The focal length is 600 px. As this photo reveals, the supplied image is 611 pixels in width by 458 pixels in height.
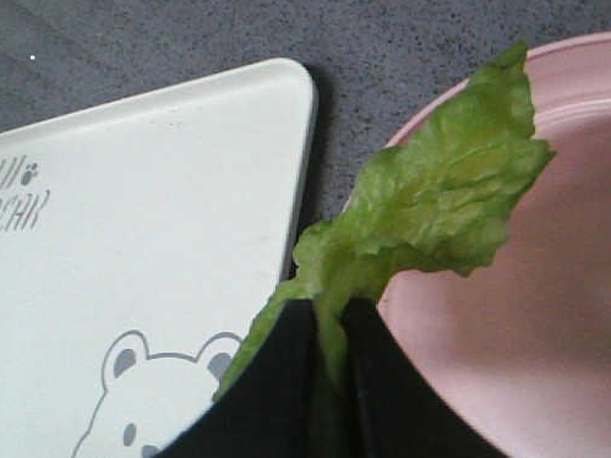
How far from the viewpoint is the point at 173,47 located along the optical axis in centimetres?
43.4

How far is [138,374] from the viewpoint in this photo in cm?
32.4

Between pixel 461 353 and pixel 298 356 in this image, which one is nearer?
pixel 298 356

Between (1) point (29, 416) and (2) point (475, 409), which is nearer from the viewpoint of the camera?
(2) point (475, 409)

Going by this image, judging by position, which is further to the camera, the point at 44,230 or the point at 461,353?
the point at 44,230

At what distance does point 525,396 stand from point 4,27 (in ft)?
2.072

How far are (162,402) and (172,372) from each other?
0.014 m

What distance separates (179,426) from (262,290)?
0.243 ft

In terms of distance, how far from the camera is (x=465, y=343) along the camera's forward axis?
0.738 feet

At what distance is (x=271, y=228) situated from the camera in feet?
1.008

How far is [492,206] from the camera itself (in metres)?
0.126

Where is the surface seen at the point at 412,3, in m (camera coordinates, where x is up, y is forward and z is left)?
(0.121, 0.318, -0.057)

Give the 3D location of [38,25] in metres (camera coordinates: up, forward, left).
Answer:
(0.196, 0.586, 0.256)

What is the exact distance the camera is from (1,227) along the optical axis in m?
0.464

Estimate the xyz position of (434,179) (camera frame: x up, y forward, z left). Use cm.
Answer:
(1.1, 13.1, -2.8)

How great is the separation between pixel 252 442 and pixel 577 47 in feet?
0.682

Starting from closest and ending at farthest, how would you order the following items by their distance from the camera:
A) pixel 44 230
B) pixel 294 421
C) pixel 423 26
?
pixel 294 421 → pixel 423 26 → pixel 44 230

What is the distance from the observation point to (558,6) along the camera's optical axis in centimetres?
26.6

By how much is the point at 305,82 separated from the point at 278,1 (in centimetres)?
9.3

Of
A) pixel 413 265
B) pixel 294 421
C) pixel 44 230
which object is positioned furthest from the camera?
pixel 44 230

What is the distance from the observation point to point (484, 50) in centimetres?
27.9

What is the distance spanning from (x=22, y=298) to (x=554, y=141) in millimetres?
344

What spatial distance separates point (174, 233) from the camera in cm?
34.9
